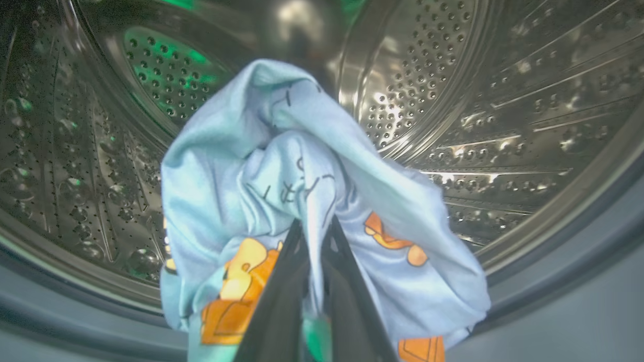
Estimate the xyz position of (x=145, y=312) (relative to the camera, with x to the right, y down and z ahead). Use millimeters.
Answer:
(-111, 83, 161)

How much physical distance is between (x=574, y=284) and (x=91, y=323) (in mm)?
248

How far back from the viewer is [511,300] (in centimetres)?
14.6

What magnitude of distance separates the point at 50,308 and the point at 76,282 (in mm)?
23

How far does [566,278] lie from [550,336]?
0.030 m

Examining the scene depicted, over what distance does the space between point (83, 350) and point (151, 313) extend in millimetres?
42

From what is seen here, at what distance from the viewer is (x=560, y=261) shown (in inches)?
5.27

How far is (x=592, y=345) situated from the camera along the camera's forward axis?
110mm

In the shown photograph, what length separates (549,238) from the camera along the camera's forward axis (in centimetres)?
14.4

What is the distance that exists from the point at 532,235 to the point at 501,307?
0.154ft

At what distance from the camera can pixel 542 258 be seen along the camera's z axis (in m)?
0.143

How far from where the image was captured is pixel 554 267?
13.5 cm

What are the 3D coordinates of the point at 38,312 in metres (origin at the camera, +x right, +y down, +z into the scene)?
(-0.135, 0.063, 0.115)

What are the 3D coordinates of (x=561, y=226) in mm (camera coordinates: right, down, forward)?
(133, 26, 140)

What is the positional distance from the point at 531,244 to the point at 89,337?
0.248 meters

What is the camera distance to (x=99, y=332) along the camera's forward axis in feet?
0.436

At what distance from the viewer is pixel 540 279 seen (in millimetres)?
139

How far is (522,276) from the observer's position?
0.485ft
